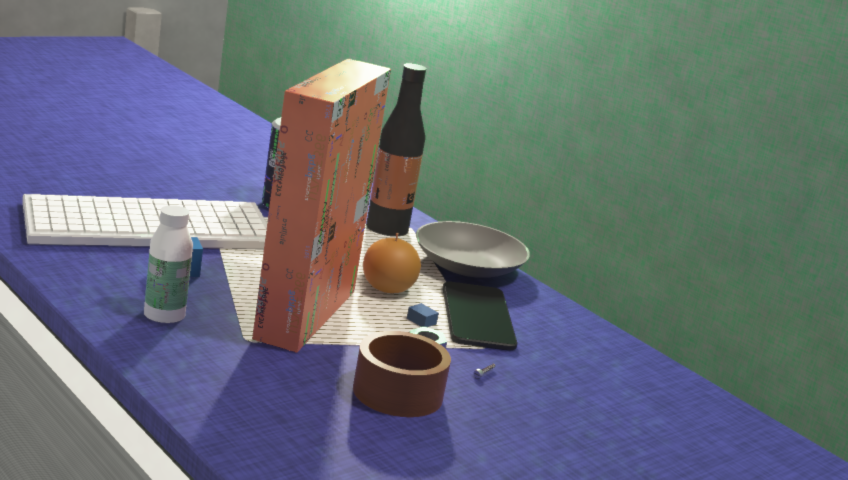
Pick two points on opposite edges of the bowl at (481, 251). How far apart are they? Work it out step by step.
Actual span ≈ 14.5 cm
Endpoints: (417, 239), (525, 260)
Span in the image = √((525 − 417)² + (260 − 239)²) = 110 px
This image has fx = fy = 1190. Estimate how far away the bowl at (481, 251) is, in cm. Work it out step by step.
Distance from the camera = focal length × actual span / span in the image = 1190 × 14.5 / 110 = 156.9 cm
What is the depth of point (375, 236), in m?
1.62
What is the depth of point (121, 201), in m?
1.53
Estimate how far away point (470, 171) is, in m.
2.01
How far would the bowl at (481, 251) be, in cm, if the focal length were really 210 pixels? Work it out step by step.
Distance from the camera = focal length × actual span / span in the image = 210 × 14.5 / 110 = 27.7 cm
